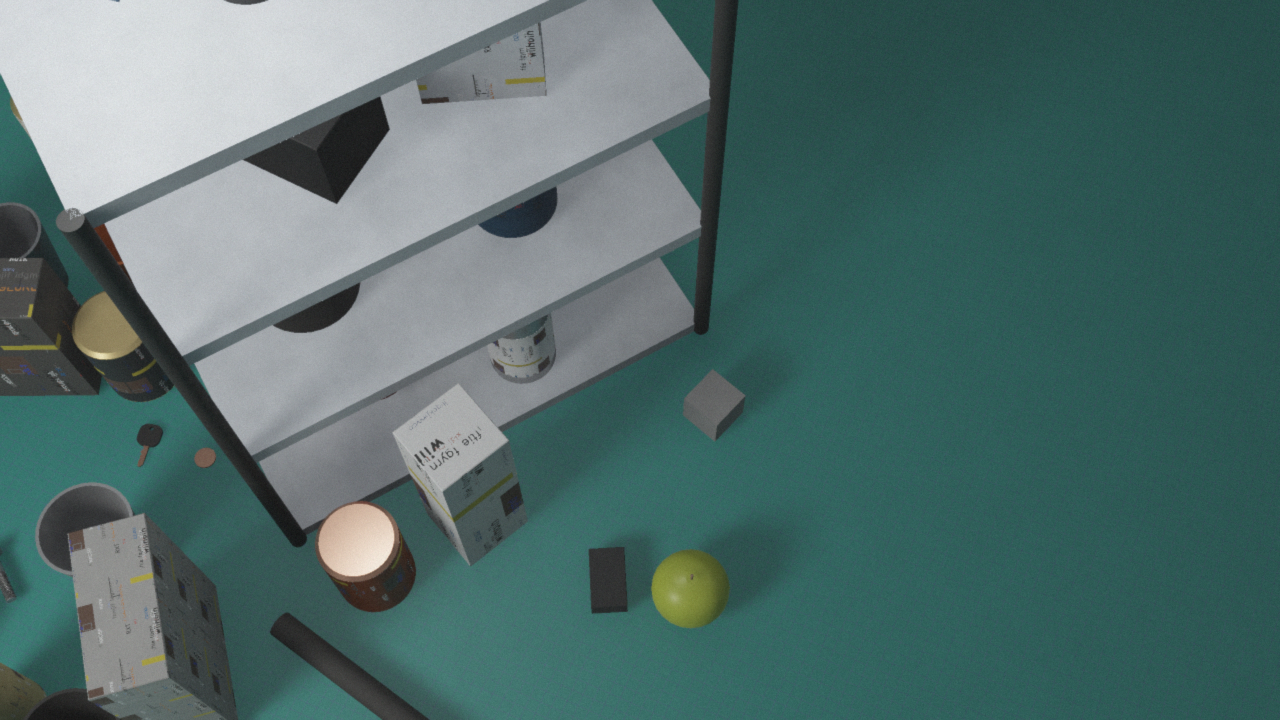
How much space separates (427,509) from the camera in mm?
1355

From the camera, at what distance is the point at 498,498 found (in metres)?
1.28

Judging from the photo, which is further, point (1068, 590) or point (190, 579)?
point (1068, 590)

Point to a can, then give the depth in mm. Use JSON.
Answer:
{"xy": [365, 556], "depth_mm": 1254}

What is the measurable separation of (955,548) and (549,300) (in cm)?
46.1

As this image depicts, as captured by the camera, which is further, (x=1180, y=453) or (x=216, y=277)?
(x=1180, y=453)

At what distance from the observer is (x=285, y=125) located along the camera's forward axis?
2.825ft

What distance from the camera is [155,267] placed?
1.04m

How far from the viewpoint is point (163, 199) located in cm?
106.2

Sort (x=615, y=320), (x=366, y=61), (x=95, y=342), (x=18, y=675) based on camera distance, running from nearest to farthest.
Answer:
(x=366, y=61)
(x=18, y=675)
(x=95, y=342)
(x=615, y=320)

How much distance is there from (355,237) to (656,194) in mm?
333

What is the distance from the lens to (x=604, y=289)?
1469 mm

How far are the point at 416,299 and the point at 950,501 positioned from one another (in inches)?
21.59

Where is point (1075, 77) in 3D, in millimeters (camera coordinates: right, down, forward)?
(484, -314, 1597)

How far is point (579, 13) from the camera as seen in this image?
3.714 feet

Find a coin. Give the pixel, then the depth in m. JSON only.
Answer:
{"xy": [205, 457], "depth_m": 1.409}

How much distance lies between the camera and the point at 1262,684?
1314 millimetres

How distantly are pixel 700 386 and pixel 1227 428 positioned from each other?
52.4 centimetres

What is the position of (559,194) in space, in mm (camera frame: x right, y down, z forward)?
(-72, -149, 1289)
